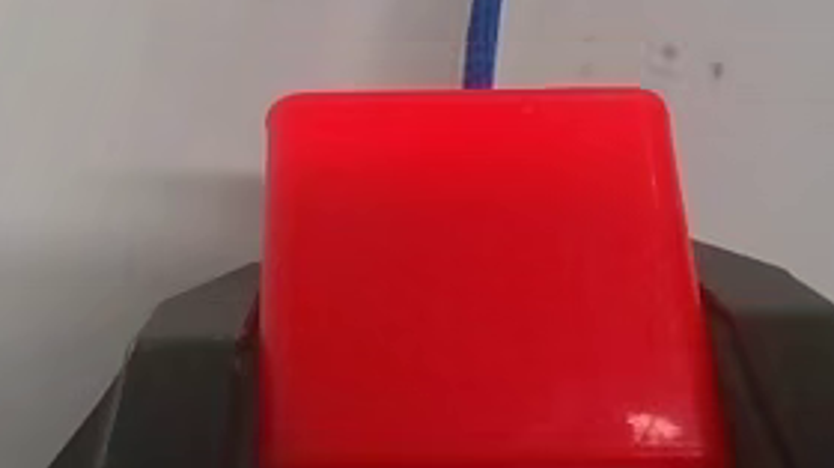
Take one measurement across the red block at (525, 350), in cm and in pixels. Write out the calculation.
Physical size ≈ 2.9 cm
Edge pixels: (263, 350), (710, 350)
Apparent size = 710 − 263 = 447 px
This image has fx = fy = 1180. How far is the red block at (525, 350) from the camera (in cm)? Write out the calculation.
Distance = focal length × physical size / apparent size = 1180 × 2.9 / 447 = 7.7 cm
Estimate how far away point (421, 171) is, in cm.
8.2
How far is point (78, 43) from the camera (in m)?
0.116
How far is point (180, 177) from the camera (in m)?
0.113
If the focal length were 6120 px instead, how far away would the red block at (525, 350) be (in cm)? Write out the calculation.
Distance = focal length × physical size / apparent size = 6120 × 2.9 / 447 = 39.7 cm
